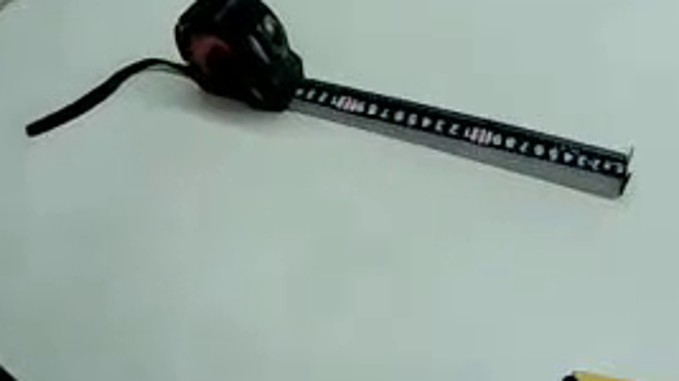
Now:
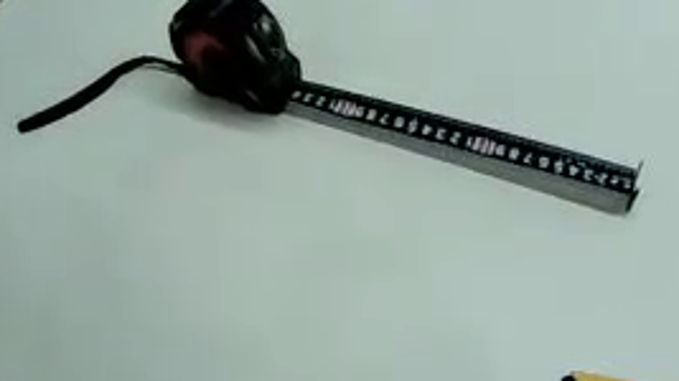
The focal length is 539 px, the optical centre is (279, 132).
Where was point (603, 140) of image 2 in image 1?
[594, 130]
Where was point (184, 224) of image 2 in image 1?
[194, 219]
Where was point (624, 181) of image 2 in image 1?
[616, 166]
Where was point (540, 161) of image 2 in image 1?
[535, 149]
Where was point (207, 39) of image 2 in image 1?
[212, 40]
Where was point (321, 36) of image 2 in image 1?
[326, 36]
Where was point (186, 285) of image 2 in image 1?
[199, 278]
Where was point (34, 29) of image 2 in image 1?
[37, 35]
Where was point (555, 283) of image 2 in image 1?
[553, 265]
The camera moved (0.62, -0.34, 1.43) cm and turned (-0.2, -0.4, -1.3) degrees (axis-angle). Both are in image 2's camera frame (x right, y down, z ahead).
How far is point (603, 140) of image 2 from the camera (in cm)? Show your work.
In image 1: (594, 130)
Lens distortion: too large to triangulate
Depth: about 31.6 cm
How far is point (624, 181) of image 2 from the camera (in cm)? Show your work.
In image 1: (616, 166)
Lens distortion: too large to triangulate
Depth: about 27.6 cm
